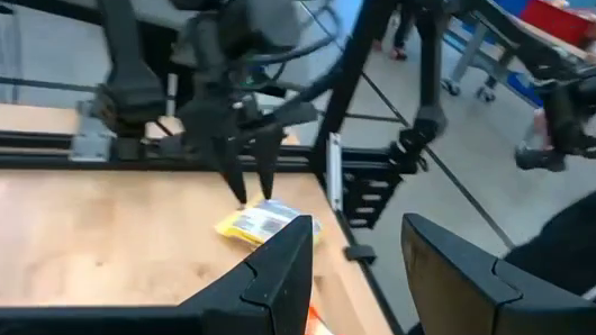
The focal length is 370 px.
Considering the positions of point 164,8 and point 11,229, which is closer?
point 11,229

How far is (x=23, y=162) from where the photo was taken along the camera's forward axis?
587mm

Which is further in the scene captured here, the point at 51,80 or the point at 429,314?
the point at 51,80

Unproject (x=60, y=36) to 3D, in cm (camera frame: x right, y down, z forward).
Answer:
(-172.1, -95.1, 272.2)

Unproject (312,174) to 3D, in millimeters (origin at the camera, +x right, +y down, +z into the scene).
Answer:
(31, 15, 780)

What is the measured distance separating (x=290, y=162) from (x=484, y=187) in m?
2.336

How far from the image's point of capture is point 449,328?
0.242 ft

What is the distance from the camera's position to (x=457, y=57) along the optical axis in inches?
163.00

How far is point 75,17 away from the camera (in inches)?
32.78

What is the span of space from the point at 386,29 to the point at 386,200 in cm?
43.9

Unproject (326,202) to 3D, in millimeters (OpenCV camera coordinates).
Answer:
(58, 70, 724)

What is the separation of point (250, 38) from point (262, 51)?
17mm

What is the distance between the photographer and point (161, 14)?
0.848m

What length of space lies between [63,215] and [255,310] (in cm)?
59.1

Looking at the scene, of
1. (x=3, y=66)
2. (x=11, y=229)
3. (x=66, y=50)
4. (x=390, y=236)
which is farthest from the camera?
(x=66, y=50)

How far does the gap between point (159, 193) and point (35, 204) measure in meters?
0.166

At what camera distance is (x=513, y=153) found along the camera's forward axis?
127.04 inches

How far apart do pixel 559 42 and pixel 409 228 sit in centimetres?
356.9

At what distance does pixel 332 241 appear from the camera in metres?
0.644

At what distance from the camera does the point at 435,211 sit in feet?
7.368

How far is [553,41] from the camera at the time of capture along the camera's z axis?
9.320ft

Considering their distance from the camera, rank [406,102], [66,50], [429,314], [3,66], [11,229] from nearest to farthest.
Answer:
[429,314] → [11,229] → [3,66] → [66,50] → [406,102]
